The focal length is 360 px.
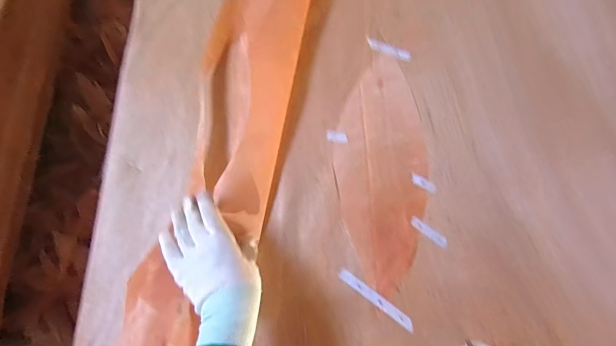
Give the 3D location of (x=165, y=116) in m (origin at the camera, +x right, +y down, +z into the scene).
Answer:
(-0.222, -0.088, 0.559)

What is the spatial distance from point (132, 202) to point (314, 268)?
272 millimetres

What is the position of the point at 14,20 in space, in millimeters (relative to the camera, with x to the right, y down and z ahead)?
(-963, -499, 1175)

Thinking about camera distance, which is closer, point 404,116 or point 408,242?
point 408,242

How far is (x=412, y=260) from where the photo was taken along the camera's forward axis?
49.5 cm

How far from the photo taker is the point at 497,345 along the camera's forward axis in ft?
1.525

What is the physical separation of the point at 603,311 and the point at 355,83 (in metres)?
0.470

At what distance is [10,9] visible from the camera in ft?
3.849

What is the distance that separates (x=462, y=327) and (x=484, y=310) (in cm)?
3.8

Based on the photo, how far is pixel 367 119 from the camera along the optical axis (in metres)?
0.561

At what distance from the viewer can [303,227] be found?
49.7 cm

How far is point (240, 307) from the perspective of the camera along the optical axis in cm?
37.5

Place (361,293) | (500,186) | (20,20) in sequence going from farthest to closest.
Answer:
(20,20), (500,186), (361,293)

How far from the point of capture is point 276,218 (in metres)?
0.497

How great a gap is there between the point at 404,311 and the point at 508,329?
0.455 feet

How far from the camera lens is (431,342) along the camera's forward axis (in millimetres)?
465

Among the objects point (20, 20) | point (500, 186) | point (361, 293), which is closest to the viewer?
point (361, 293)

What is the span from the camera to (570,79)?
61.1cm

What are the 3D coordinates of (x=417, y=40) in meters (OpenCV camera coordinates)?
(0.189, -0.228, 0.619)

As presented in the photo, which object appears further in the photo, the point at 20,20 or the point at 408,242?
the point at 20,20

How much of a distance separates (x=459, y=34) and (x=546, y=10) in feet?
0.555

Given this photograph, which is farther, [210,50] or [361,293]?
[210,50]

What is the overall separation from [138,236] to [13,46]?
1096 millimetres
